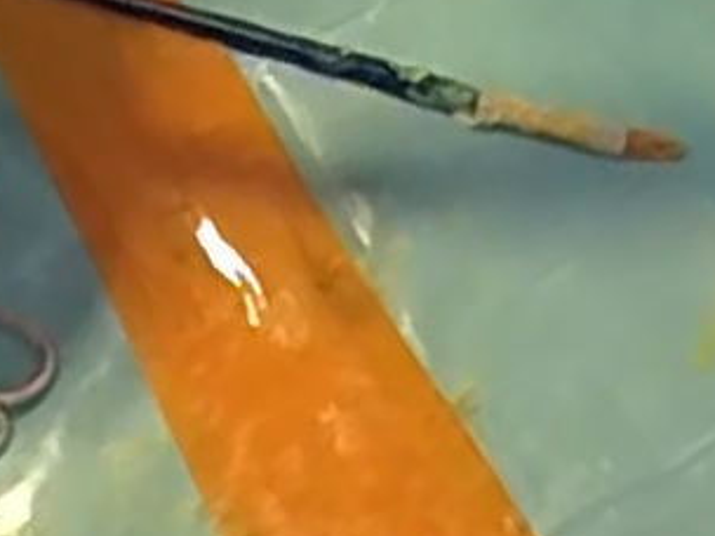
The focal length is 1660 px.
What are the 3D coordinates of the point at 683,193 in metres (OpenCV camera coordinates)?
(0.065, -0.015, 0.333)

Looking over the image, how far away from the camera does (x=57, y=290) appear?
12.86 inches

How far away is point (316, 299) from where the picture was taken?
1.068 feet

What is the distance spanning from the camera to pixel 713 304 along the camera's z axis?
32.5 centimetres

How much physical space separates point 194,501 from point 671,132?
0.12 m

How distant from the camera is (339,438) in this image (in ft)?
1.03

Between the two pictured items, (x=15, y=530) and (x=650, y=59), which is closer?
(x=15, y=530)

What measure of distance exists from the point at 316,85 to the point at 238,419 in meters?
0.07

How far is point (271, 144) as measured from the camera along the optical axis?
33.9cm

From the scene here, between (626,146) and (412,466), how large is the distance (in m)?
0.08

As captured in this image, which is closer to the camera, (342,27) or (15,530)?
(15,530)

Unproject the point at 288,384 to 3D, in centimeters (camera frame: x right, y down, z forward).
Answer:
(-1.3, 2.2, 31.8)

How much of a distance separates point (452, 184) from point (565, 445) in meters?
0.06

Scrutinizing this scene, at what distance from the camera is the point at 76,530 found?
307mm

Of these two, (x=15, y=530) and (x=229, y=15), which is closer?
(x=15, y=530)

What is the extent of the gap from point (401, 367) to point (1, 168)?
0.303ft

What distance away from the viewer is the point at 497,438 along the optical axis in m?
0.32

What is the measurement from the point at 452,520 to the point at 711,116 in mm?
100

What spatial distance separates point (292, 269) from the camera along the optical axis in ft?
1.08

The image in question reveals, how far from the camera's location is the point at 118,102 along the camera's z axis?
342mm

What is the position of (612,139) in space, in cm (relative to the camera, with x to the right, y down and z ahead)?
(5.2, -2.6, 33.6)
